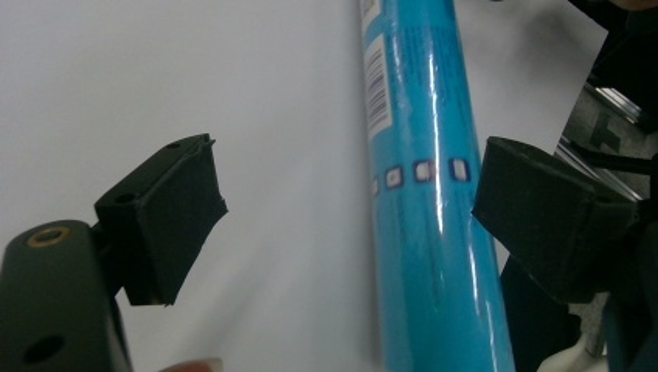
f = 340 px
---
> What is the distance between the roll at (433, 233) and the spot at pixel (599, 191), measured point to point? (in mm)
Around 94 millimetres
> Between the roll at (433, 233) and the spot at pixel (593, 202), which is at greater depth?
The roll at (433, 233)
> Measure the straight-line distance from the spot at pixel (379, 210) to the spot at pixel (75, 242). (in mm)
Around 139 millimetres
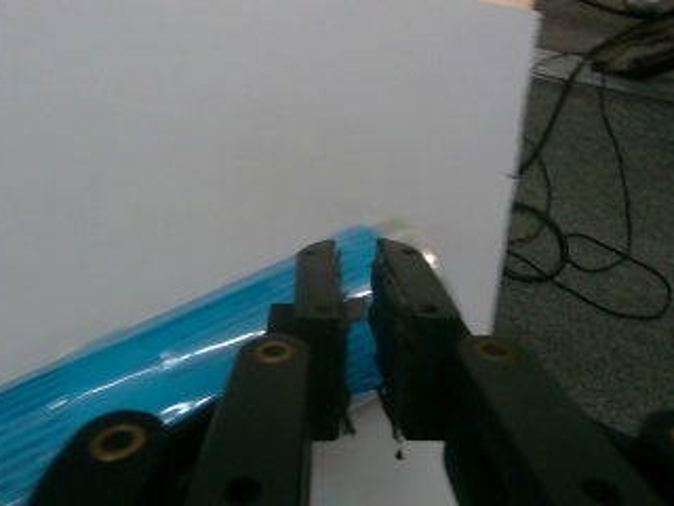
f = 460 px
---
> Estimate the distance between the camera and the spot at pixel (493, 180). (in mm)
Around 232 millimetres
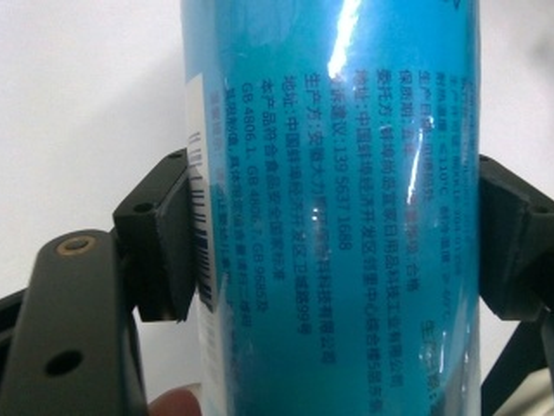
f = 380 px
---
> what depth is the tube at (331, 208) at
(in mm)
Around 65 millimetres
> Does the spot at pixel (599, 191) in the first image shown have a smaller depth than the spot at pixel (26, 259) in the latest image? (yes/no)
Yes
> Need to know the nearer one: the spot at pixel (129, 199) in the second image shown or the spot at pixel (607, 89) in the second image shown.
The spot at pixel (129, 199) in the second image shown
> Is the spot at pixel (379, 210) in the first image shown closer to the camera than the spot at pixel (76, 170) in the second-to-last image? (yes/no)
Yes
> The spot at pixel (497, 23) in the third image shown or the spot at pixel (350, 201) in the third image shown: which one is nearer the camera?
The spot at pixel (350, 201) in the third image shown
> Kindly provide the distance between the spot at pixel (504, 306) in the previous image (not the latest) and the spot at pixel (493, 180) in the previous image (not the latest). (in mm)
Around 722 millimetres
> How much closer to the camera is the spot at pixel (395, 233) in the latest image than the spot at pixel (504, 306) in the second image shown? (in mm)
833 millimetres
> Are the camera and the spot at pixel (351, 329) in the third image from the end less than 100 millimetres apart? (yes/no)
No
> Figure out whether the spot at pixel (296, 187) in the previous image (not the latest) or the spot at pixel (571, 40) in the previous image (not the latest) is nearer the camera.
The spot at pixel (296, 187) in the previous image (not the latest)
